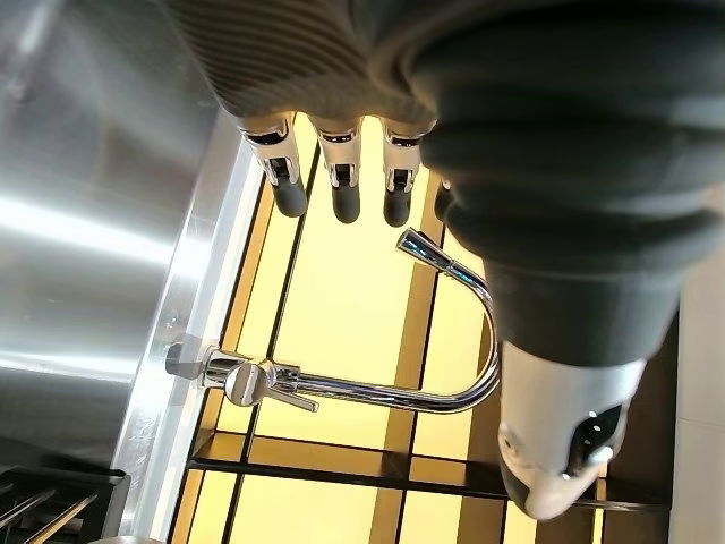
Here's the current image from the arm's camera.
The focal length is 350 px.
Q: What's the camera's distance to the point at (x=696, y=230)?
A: 5.5 centimetres
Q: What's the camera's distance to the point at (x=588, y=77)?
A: 4.9 centimetres
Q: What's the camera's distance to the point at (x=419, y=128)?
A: 12.4 centimetres
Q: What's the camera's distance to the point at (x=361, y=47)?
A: 6.5 centimetres
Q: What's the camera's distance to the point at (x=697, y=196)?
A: 5.4 centimetres
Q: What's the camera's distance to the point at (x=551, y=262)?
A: 6.1 centimetres
